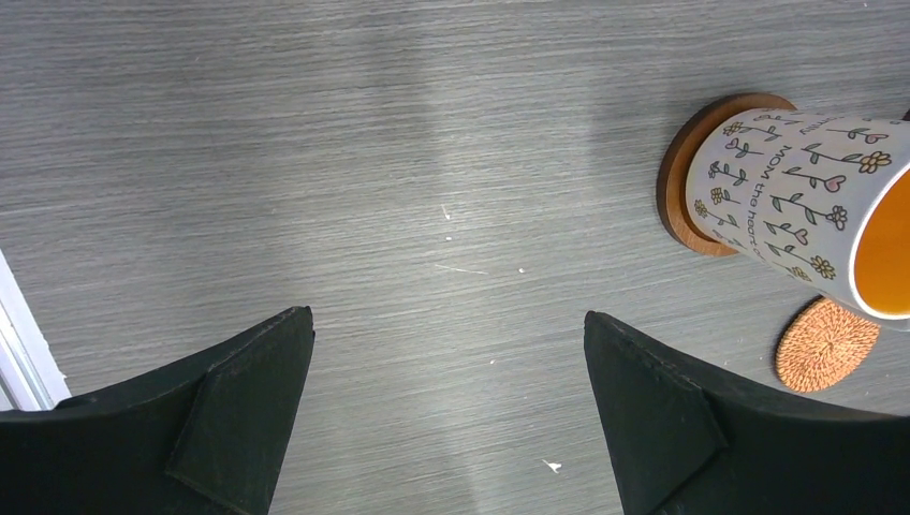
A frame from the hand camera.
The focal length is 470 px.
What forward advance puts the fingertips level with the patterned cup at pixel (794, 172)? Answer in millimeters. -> 95mm.
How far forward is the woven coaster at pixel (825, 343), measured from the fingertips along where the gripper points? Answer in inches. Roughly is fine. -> 4in.
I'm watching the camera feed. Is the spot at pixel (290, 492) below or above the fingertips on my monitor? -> Below.
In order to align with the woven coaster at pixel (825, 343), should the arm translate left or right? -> Right.
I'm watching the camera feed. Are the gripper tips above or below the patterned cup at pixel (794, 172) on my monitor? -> Below.
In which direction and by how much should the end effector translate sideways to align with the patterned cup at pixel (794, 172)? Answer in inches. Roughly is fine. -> Right 7in.
